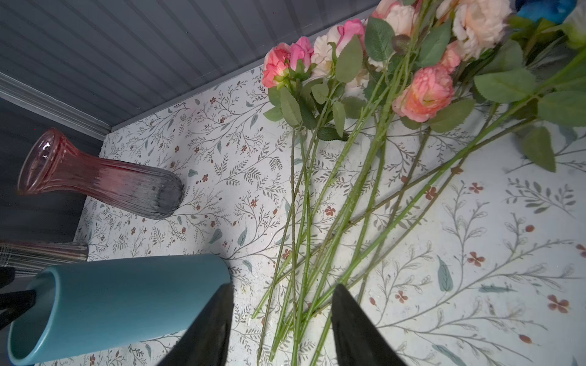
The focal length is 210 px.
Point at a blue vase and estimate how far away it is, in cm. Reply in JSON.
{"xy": [106, 304], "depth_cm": 19.5}
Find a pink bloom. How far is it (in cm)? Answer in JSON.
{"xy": [428, 94], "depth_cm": 24.7}
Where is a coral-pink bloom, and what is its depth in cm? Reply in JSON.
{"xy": [302, 50], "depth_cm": 36.1}
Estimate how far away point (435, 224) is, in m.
0.25
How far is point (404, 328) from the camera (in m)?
0.23
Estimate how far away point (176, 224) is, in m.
0.44
